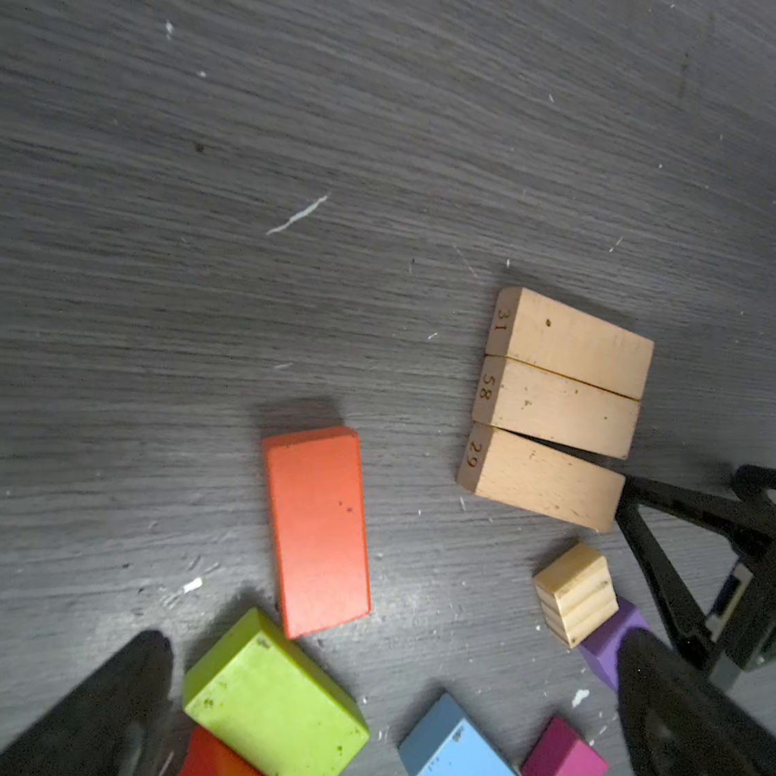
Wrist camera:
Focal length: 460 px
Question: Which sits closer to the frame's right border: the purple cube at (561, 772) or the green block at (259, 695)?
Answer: the purple cube

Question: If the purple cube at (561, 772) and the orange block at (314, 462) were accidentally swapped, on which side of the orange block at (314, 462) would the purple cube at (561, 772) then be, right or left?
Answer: left

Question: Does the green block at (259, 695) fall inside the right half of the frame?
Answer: no

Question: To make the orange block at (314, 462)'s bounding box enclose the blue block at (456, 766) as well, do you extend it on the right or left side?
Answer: right

